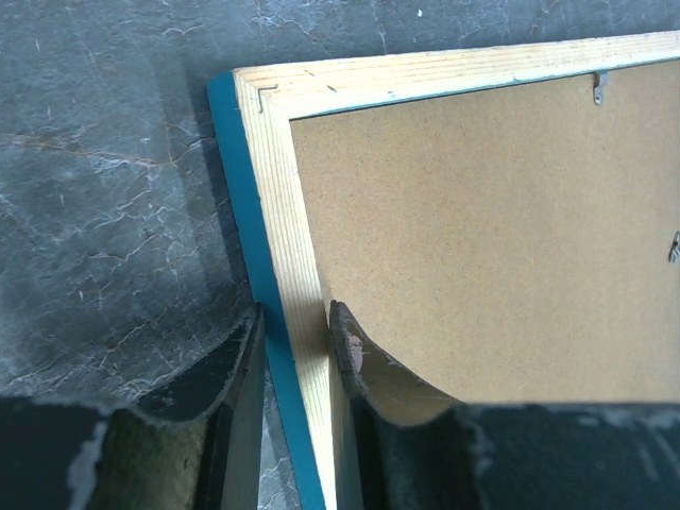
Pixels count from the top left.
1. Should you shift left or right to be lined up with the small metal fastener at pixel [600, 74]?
right
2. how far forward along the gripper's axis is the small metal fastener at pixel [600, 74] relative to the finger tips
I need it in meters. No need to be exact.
0.14
